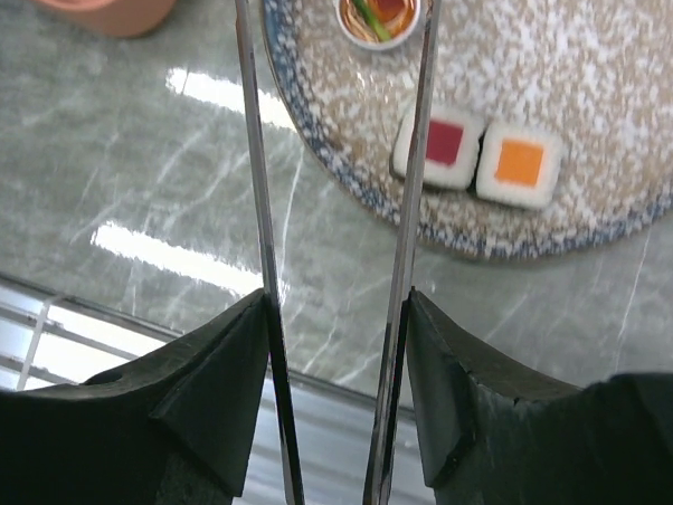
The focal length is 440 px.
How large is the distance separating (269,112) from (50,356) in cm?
19.9

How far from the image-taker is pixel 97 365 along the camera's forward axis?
0.27m

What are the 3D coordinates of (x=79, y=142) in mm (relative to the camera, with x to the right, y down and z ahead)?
(-153, -66, 265)

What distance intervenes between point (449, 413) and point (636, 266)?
0.751ft

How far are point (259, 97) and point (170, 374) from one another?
0.21 metres

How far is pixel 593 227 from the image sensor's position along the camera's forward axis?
0.751 ft

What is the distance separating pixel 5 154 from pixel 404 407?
0.28 metres

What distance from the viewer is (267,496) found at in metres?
0.27

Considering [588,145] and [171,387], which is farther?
[588,145]

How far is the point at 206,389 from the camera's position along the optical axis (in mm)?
86

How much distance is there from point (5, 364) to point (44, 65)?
0.18 meters

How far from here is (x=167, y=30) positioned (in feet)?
0.84

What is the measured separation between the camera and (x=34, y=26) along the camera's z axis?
0.26 m

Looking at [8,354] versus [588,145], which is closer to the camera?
[588,145]

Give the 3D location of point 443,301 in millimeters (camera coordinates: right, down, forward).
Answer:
(63, 28, 256)

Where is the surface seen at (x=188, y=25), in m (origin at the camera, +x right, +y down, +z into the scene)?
(-0.086, -0.133, 0.256)

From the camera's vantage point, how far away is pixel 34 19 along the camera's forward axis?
0.26 m

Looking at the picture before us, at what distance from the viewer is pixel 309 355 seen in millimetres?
264

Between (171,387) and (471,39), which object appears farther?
(471,39)

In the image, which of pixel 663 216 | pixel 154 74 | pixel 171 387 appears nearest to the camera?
pixel 171 387

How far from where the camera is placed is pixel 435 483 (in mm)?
94

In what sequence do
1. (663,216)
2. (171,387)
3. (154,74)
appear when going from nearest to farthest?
(171,387), (663,216), (154,74)

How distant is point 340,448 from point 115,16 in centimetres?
26.8
